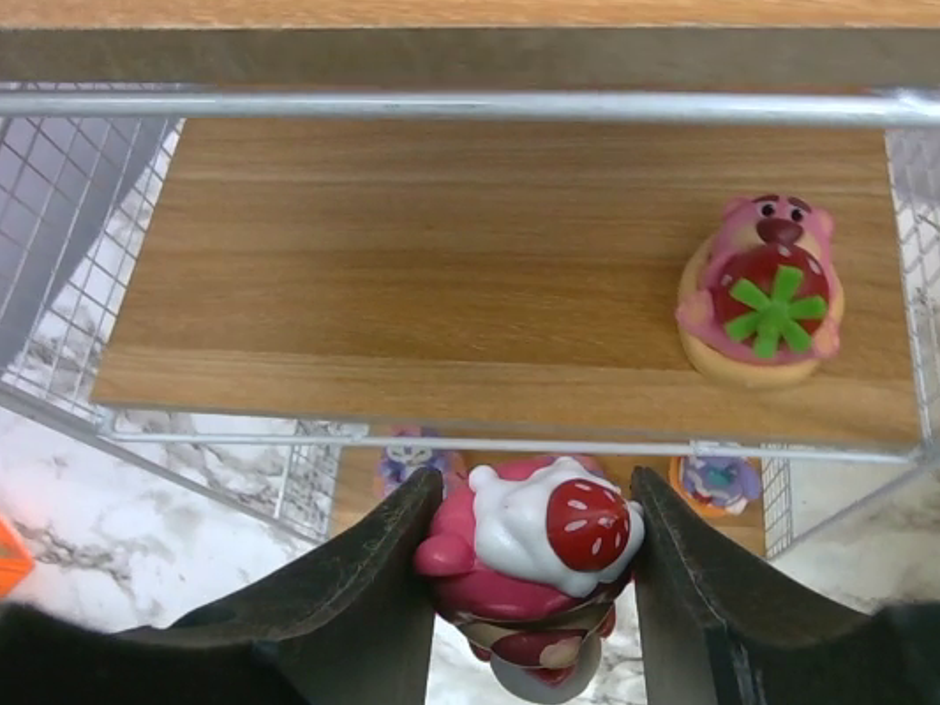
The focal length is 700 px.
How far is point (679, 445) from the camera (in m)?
0.237
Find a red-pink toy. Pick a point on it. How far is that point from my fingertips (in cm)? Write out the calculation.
Where the fingertips would meet: at (537, 481), depth ~ 14.9 cm
Red-pink toy: at (528, 554), depth ~ 11.4 cm
Ahead = object depth - fingertip depth = 11.4 - 14.9 = -3.5 cm
Right of the fingertips ~ 0.0 cm
Down from the fingertips ~ 0.8 cm
Distance = sqrt(ahead**2 + right**2 + down**2) = sqrt((-3.5)**2 + 0.0**2 + 0.8**2) = 3.6 cm
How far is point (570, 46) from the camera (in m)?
0.081
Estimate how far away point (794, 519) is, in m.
0.464
